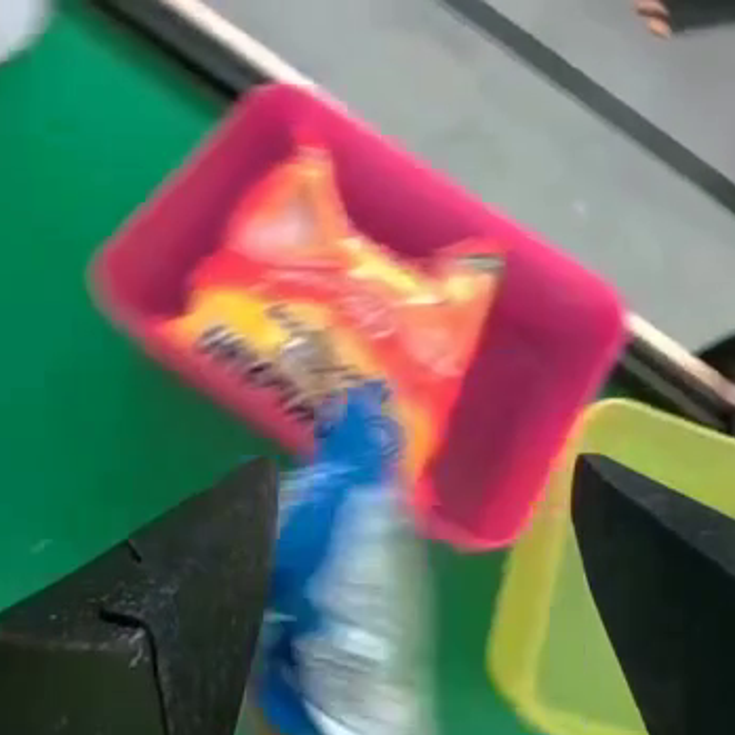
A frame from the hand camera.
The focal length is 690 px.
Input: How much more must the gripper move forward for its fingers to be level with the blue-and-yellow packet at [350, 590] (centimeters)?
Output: About 2.6 centimeters.
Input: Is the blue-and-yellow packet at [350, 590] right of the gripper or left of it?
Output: For the blue-and-yellow packet at [350, 590], it's left.
